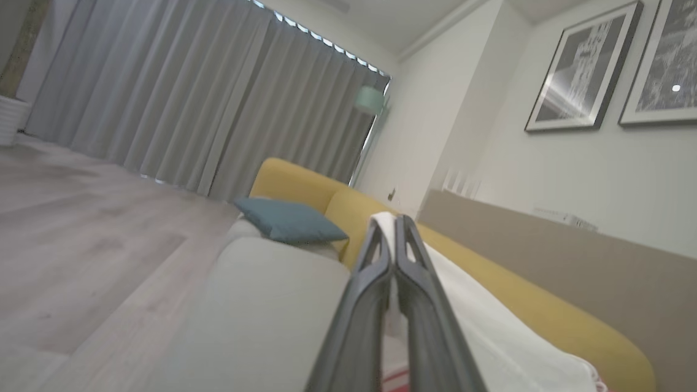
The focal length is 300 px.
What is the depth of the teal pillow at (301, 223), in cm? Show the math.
True span ≈ 49.7 cm
Opposite edges: (244, 216), (341, 229)
Span in pixels = √((341 − 244)² + (229 − 216)²) = 98 px
Depth = focal length × true span ÷ span in pixels = 300 × 49.7 ÷ 98 = 152.1 cm
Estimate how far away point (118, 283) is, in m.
1.171
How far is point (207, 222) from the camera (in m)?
2.304
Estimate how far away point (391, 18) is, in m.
2.940
